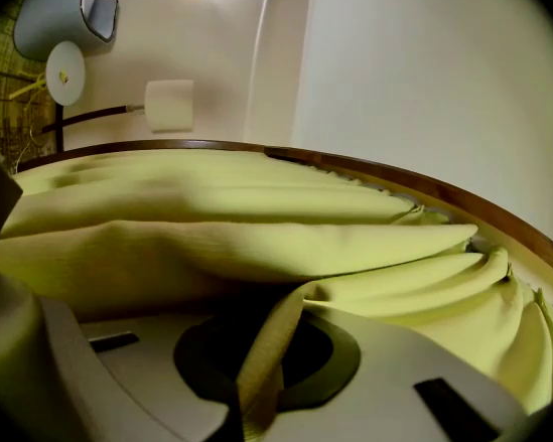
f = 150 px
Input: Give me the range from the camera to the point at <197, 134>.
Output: ~4.4 ft
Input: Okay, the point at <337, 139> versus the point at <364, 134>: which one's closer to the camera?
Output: the point at <364, 134>
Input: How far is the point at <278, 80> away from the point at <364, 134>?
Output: ~4.2 ft
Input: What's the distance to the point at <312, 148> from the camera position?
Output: ~5.1 ft
